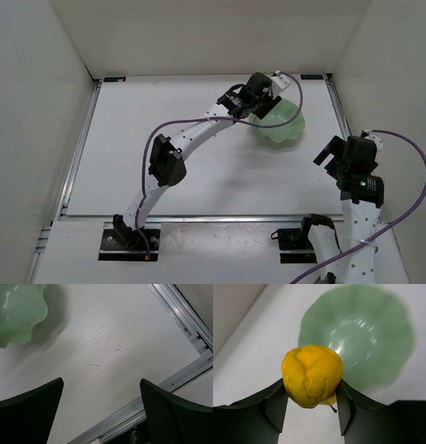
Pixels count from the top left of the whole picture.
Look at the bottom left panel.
Input: How close are the fingertips to the aluminium rail near [173, 382], distance-wise?
[A] 12.3 centimetres
[B] 24.3 centimetres
[C] 48.1 centimetres
Output: B
